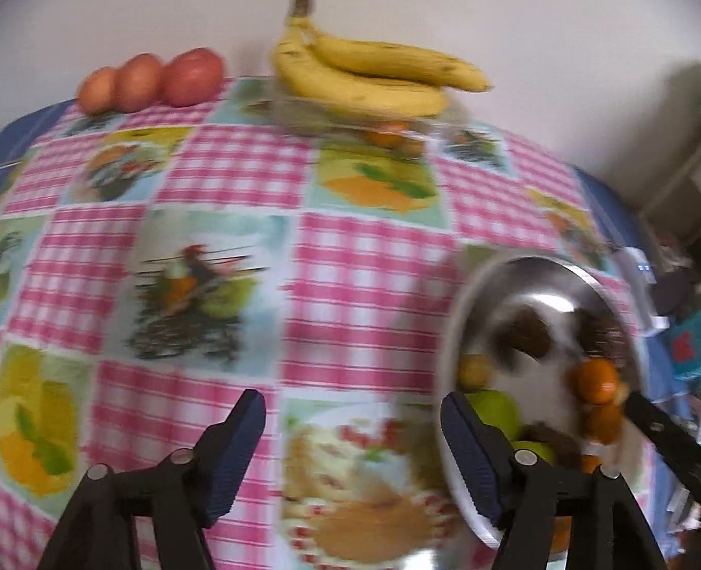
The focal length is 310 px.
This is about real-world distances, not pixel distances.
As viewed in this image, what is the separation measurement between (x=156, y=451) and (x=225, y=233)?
15.2cm

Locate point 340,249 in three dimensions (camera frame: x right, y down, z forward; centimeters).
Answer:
(-0.7, -2.5, 21.7)

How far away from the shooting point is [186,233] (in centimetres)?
20.4

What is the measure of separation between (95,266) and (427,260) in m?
0.254

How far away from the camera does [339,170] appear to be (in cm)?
26.0

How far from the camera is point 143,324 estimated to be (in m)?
0.170

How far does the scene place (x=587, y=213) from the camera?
0.342m

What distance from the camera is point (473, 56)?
1.001 ft

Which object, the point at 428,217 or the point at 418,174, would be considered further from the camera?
the point at 418,174

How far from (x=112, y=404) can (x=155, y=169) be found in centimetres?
20.0

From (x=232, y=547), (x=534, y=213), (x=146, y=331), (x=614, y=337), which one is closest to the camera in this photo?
(x=232, y=547)

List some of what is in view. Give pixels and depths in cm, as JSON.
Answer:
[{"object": "tablecloth", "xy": [222, 166], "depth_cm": 24.0}]

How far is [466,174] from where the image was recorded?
0.303 metres

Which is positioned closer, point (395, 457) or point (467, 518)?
point (467, 518)

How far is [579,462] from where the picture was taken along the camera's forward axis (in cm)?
14.4

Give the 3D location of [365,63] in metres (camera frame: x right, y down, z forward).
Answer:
(0.014, -0.209, 0.241)

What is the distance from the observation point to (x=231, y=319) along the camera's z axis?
18.3 centimetres

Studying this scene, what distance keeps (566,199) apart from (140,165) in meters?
0.500
